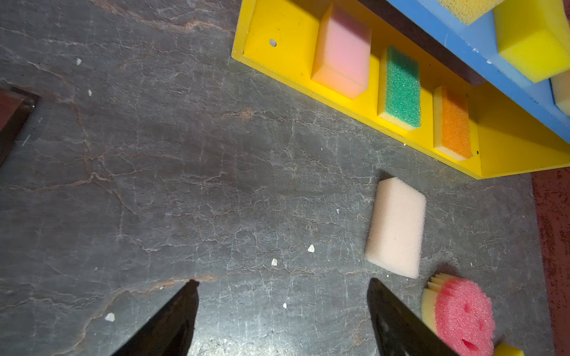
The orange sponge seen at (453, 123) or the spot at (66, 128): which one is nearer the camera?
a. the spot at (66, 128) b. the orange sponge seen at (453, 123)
a
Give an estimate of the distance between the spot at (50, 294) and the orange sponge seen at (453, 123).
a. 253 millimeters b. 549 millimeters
b
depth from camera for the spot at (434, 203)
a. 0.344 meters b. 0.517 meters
a
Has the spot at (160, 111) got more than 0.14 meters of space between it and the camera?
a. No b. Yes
b
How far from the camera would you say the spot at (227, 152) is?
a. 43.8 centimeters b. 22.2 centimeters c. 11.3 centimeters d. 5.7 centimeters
b
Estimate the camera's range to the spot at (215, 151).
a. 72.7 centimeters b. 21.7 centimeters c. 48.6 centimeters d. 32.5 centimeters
b
